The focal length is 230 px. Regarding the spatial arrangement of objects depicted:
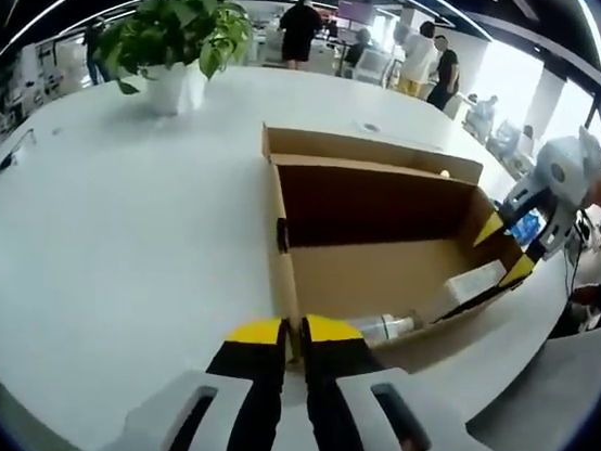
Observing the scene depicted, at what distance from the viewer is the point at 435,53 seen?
1.96m

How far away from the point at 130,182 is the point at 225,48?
323 mm

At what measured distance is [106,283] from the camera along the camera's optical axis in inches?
6.74

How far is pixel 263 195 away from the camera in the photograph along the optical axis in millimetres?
293

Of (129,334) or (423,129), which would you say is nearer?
(129,334)

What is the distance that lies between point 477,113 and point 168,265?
4.64 m

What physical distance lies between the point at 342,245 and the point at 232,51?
480 mm

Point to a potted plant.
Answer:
(173, 34)

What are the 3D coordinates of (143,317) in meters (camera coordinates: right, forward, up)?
(-0.144, 0.164, -0.087)

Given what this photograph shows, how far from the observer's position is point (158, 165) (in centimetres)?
30.1

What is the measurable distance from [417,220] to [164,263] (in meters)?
0.30

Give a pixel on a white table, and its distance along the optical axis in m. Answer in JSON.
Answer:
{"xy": [102, 229], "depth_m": 0.209}

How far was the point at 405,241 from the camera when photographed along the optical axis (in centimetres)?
26.5

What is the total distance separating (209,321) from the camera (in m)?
0.18

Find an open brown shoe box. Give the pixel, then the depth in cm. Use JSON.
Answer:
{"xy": [374, 202], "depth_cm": 23.1}

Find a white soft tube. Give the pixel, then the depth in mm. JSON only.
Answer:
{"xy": [376, 329], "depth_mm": 168}

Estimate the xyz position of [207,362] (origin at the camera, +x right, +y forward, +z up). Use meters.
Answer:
(-0.076, 0.155, -0.116)

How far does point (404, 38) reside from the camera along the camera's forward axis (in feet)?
7.27

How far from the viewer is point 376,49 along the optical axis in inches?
81.60

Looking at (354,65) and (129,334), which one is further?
(354,65)

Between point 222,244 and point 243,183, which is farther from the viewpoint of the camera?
point 243,183
